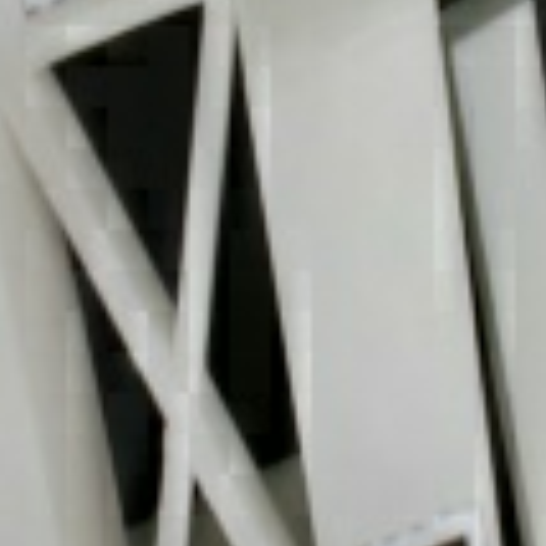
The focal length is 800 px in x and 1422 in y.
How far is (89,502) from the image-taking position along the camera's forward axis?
0.487 ft

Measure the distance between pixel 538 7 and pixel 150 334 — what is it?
12.7 centimetres

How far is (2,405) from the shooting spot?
5.15 inches

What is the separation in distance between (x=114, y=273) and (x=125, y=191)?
3.55 inches

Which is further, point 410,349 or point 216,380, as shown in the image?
point 216,380

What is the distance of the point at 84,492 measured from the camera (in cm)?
14.7

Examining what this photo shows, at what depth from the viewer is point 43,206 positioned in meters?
0.145

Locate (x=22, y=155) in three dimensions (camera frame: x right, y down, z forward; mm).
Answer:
(-41, -11, 137)

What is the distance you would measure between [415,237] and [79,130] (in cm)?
5.7

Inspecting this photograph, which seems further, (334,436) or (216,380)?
(216,380)

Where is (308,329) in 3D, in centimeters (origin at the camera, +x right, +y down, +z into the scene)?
(0.6, 0.5, 12.9)

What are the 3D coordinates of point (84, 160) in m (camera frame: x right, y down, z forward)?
(-0.031, -0.010, 0.137)

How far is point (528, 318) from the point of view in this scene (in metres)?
0.196

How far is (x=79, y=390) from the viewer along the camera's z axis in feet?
0.495

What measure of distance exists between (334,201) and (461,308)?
0.023 meters

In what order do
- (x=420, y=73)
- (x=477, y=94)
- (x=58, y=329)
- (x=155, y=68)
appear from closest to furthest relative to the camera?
(x=420, y=73)
(x=58, y=329)
(x=477, y=94)
(x=155, y=68)

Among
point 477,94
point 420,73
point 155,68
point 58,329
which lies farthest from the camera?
point 155,68

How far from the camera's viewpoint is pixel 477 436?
131mm

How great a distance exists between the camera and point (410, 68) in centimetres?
12.0

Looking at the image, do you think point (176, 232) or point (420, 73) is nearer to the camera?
point (420, 73)

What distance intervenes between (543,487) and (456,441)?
85mm

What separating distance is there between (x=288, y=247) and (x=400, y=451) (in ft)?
0.089

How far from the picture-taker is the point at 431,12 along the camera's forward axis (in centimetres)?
11.9
